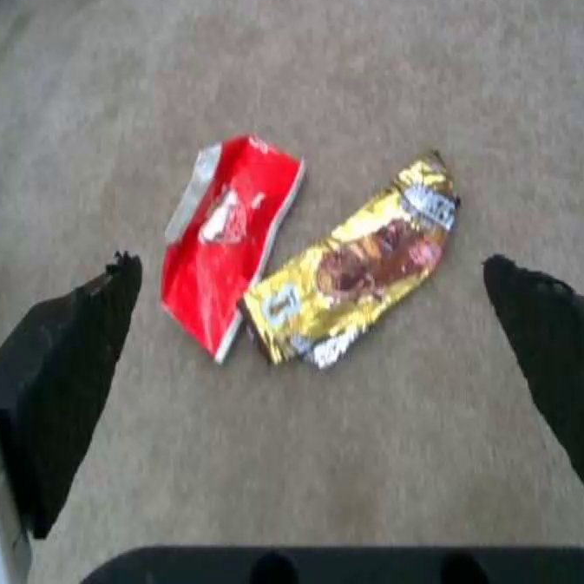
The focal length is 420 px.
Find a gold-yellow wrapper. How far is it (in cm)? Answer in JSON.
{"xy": [310, 309], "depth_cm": 33.8}
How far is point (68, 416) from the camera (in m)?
0.086
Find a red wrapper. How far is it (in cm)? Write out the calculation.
Pixel: (237, 199)
Edges: (170, 221), (266, 262)
Apparent size = sqrt((266 - 170)^2 + (262 - 221)^2) = 104 px
Real size ≈ 8.6 cm
Depth = focal length * real size / apparent size = 420 * 8.6 / 104 = 34.7 cm
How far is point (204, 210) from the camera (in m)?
0.365
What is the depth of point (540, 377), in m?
0.100
